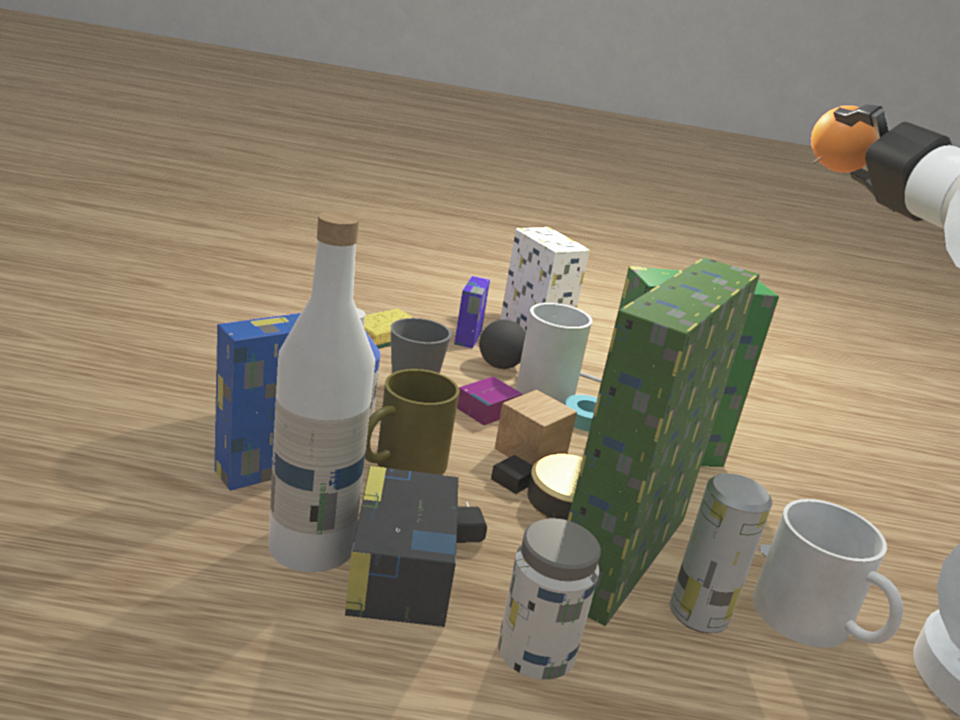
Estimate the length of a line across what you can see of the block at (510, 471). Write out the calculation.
Actual size ≈ 3.9 cm
Edges: (497, 463), (528, 482)
Apparent size = √((528 − 497)² + (482 − 463)²) = 36 px
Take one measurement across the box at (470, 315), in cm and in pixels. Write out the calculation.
Actual size ≈ 9.8 cm
Edges: (466, 346), (477, 277)
Apparent size = √((477 − 466)² + (346 − 277)²) = 70 px
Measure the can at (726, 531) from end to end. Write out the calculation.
Actual size ≈ 13.9 cm
Edges: (694, 630), (745, 477)
Apparent size = √((745 − 694)² + (630 − 477)²) = 161 px
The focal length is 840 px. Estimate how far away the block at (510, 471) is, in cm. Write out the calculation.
Depth = focal length × actual size / apparent size = 840 × 3.9 / 36 = 91.0 cm
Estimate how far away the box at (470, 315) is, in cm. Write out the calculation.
Depth = focal length × actual size / apparent size = 840 × 9.8 / 70 = 117.6 cm
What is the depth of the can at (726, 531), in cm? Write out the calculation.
Depth = focal length × actual size / apparent size = 840 × 13.9 / 161 = 72.5 cm
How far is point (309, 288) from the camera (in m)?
1.29
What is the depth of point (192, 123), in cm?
219.1
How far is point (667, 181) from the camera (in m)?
2.45
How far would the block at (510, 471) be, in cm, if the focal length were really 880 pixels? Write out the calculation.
Depth = focal length × actual size / apparent size = 880 × 3.9 / 36 = 95.3 cm
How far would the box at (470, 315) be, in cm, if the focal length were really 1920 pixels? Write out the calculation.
Depth = focal length × actual size / apparent size = 1920 × 9.8 / 70 = 268.8 cm
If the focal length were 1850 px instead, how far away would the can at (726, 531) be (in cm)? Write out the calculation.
Depth = focal length × actual size / apparent size = 1850 × 13.9 / 161 = 159.7 cm
